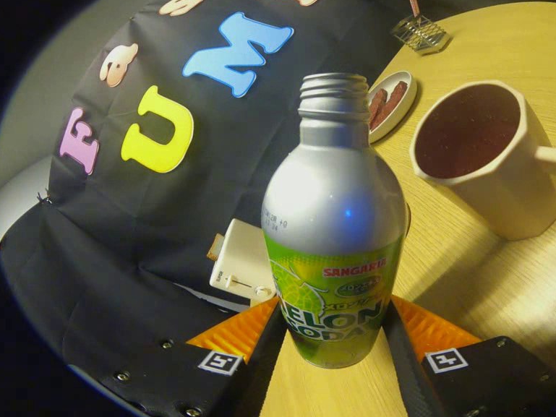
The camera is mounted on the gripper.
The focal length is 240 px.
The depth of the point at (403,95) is 30.5 centimetres.
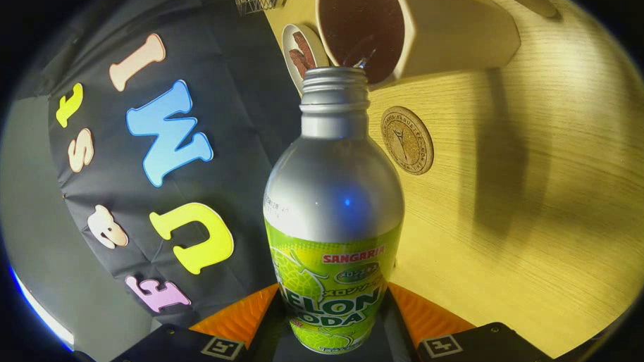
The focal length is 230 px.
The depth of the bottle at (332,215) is 7.6 centimetres.
